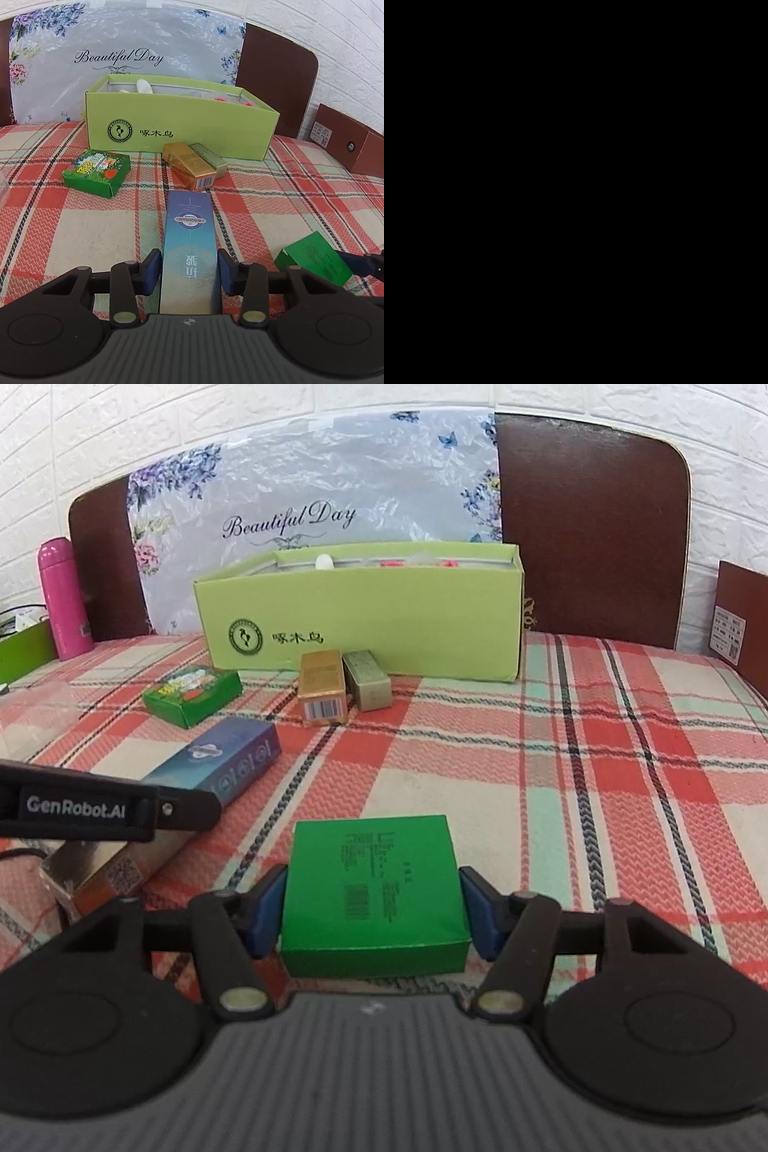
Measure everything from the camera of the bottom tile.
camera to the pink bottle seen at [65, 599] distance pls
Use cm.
50.1 centimeters

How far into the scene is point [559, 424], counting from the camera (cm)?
31.5 centimeters

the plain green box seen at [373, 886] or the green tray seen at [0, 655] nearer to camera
the plain green box

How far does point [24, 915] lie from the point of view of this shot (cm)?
15.1 centimeters

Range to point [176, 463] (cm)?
41.6 centimeters

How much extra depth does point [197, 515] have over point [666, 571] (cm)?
8.6 centimeters

